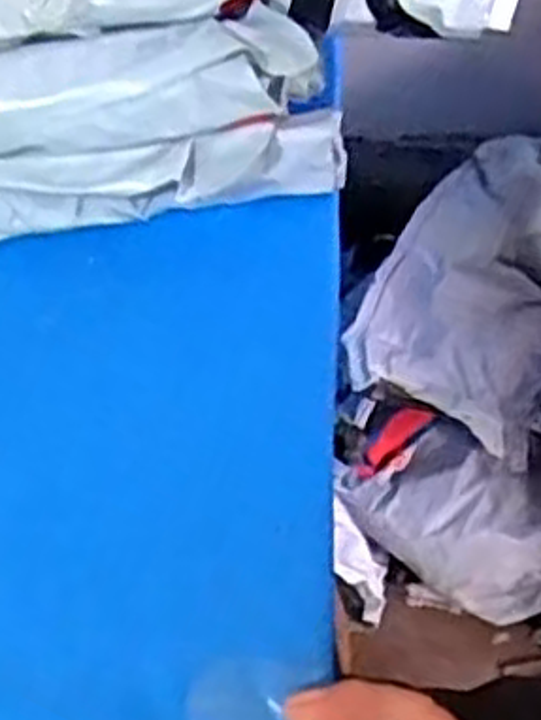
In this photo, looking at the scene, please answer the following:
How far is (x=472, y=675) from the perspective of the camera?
0.995m

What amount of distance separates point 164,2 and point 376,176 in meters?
0.569

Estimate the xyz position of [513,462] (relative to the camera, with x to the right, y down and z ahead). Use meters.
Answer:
(0.202, 0.086, 0.956)

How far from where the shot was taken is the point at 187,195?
0.451 metres

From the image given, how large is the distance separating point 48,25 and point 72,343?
12.1cm

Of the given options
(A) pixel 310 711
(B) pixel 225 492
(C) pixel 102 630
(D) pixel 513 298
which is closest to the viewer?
(A) pixel 310 711

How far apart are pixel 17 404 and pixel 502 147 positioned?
58.9 centimetres

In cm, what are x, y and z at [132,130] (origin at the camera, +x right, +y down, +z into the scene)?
(-5.4, -8.8, 45.0)

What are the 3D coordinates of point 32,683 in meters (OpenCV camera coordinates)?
(-0.076, 0.103, 0.356)

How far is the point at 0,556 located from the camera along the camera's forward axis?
384 mm

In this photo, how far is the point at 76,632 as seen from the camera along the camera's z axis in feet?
1.209

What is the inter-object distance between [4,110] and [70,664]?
0.218 meters

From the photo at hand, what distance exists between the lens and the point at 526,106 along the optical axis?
981mm

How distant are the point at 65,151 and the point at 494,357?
55.5 cm

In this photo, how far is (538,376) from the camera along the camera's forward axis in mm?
948

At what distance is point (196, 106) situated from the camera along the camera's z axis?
446mm

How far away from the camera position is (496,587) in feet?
3.264

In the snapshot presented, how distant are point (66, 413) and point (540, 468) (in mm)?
639

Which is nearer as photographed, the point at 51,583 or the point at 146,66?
the point at 51,583

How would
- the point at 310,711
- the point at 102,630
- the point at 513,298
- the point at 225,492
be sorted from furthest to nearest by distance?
the point at 513,298, the point at 225,492, the point at 102,630, the point at 310,711

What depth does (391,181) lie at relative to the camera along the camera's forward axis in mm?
1001

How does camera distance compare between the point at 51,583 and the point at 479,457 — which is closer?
the point at 51,583

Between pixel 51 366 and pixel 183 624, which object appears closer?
pixel 183 624
